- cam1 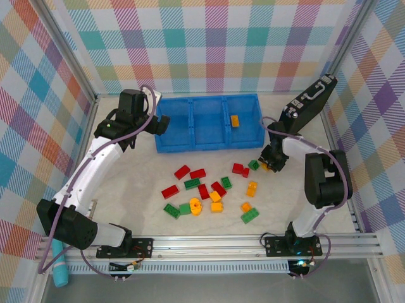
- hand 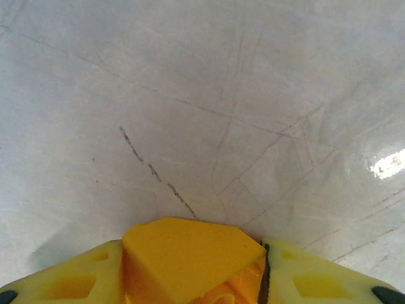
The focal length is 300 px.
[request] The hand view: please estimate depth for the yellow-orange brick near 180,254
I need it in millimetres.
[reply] 80 millimeters
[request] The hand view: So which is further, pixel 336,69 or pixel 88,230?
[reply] pixel 88,230
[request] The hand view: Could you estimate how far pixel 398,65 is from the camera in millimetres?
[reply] 72 millimeters
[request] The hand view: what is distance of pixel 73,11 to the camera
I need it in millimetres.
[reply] 76 millimeters
